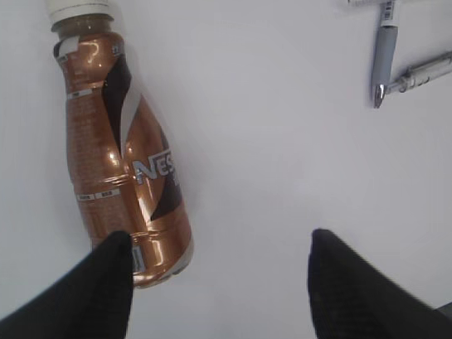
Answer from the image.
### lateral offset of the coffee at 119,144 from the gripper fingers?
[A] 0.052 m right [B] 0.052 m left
B

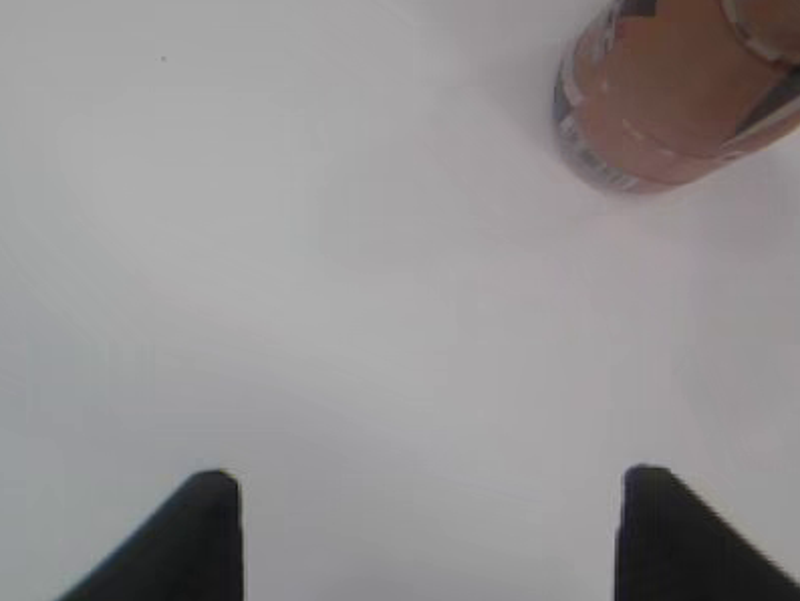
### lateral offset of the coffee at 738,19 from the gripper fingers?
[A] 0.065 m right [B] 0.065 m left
A

